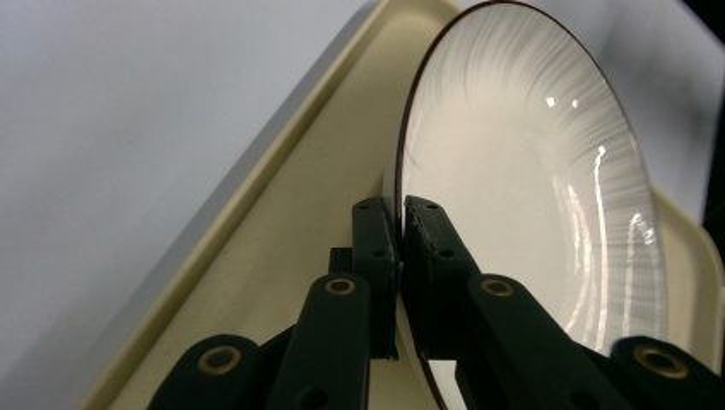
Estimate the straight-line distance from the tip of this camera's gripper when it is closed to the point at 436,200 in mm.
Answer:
57

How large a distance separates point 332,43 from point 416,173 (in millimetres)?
73

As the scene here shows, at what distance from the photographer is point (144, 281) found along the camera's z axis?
4.86 inches

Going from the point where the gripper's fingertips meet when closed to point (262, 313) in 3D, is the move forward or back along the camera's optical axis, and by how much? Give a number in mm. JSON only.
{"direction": "forward", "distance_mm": 19}

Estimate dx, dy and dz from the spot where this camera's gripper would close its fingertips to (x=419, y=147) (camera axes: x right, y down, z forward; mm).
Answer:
(15, -32, 47)

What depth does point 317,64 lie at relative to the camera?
0.549ft

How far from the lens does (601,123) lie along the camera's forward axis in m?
0.195

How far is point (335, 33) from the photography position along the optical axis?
0.176 metres

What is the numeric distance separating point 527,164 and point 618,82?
5.32 inches

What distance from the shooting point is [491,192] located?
0.593 ft

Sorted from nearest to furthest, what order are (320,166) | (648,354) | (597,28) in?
(648,354) < (320,166) < (597,28)

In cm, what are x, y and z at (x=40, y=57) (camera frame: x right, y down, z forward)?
(-11.1, -5.1, 12.7)

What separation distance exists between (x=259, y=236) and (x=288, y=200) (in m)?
0.018

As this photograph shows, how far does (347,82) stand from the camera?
0.548ft

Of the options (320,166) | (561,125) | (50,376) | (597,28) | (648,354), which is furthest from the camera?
(597,28)

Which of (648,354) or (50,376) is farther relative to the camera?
(50,376)

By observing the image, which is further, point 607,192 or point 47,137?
point 607,192

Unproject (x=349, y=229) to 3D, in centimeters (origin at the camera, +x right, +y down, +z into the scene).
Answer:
(-0.5, 1.0, 15.3)

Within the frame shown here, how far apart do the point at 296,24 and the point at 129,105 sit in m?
0.080

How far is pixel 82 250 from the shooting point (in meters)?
0.120

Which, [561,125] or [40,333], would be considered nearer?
[40,333]

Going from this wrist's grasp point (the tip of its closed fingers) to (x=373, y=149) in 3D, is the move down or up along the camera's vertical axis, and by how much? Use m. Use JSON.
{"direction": "up", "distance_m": 0.032}

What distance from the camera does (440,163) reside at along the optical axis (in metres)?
0.168

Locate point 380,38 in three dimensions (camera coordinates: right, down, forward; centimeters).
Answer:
(0.9, -8.1, 17.9)

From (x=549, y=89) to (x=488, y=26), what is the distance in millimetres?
54

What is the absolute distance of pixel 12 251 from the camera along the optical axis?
113mm

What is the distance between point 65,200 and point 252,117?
7.0 cm
